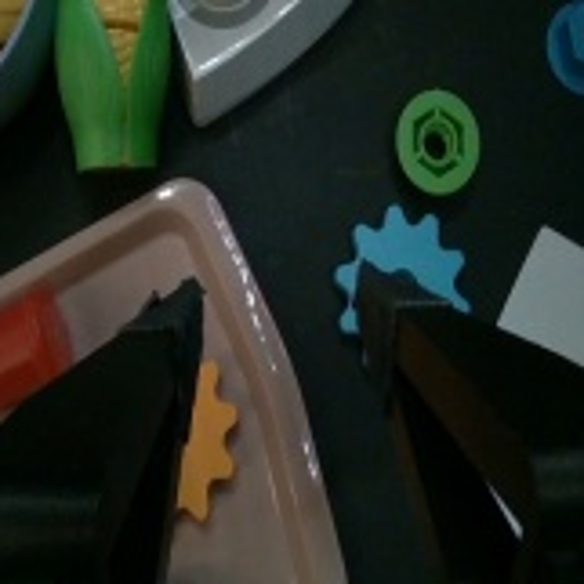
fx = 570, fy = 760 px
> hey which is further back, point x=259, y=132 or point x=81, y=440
point x=259, y=132
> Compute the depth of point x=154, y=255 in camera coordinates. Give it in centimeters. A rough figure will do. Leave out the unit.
23
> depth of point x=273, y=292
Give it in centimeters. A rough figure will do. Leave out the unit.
24
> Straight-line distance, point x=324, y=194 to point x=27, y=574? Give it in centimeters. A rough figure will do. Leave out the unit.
19
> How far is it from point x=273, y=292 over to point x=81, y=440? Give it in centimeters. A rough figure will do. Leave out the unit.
16
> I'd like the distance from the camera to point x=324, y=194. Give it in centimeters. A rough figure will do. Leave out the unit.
25
